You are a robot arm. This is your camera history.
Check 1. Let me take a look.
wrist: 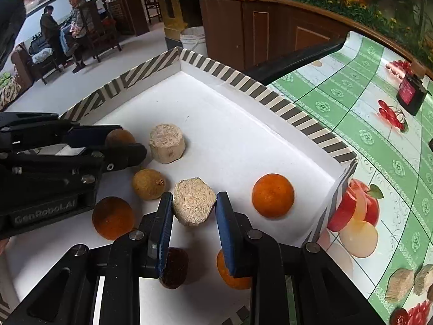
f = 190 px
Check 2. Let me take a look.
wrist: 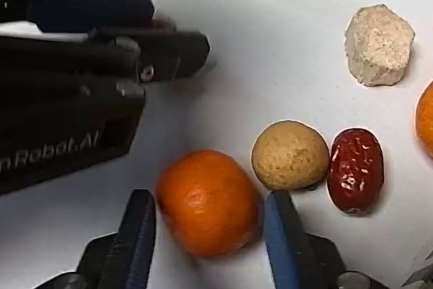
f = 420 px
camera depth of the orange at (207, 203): 4.6in
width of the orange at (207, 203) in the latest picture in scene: 1.1in
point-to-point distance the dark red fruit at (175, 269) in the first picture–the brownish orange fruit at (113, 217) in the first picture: 2.1in
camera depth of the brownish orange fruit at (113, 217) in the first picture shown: 4.5in
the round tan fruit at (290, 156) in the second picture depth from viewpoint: 5.0in
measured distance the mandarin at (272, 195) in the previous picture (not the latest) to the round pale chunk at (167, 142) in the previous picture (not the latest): 3.5in
